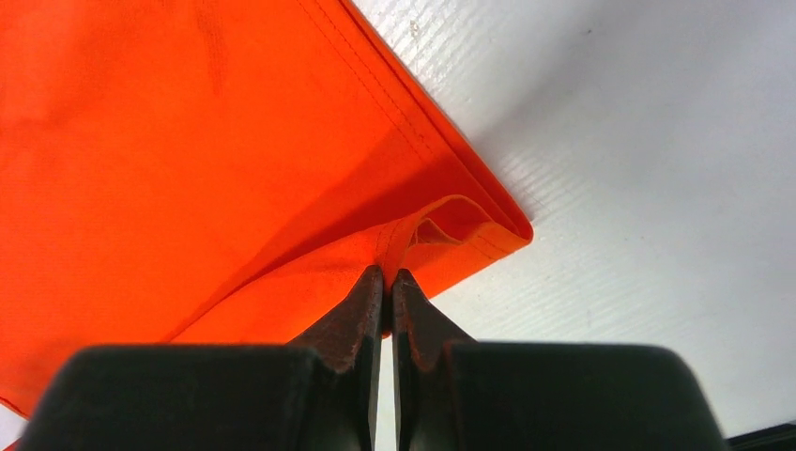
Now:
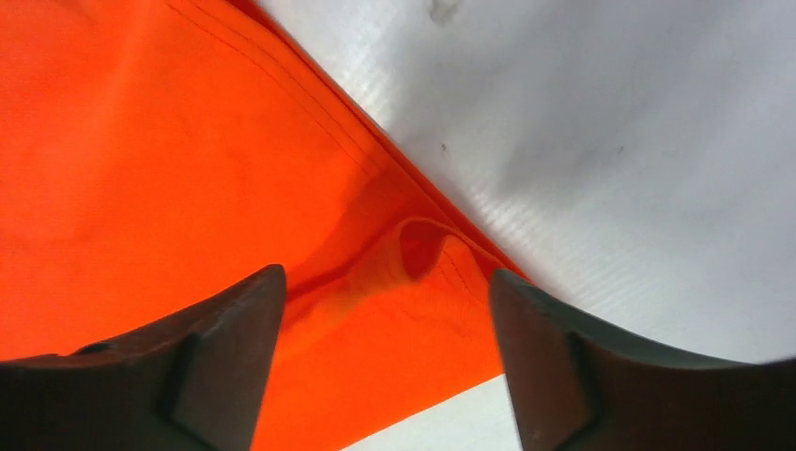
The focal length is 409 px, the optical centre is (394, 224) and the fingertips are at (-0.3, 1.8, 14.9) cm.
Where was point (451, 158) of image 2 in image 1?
[419, 37]
